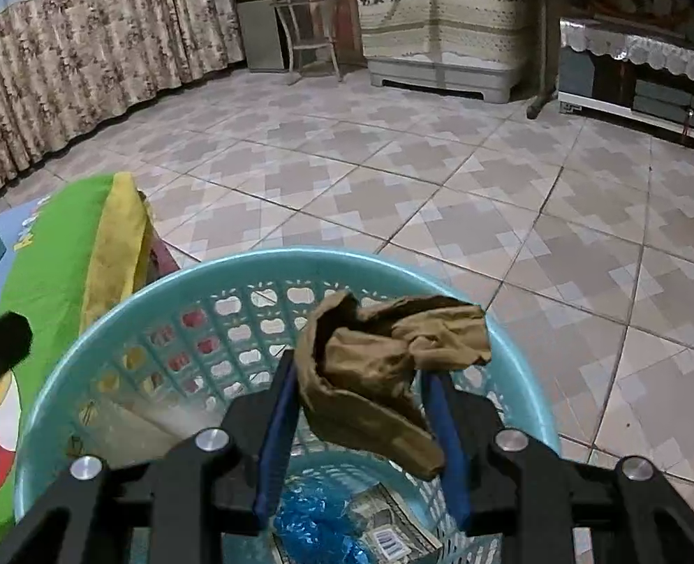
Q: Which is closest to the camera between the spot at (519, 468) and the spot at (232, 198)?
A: the spot at (519, 468)
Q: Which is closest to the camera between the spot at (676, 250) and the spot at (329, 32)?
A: the spot at (676, 250)
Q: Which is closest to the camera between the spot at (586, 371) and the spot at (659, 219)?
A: the spot at (586, 371)
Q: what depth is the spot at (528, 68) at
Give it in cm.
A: approximately 166.0 cm
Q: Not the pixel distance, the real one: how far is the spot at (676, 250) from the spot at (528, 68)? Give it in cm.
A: approximately 118.9 cm
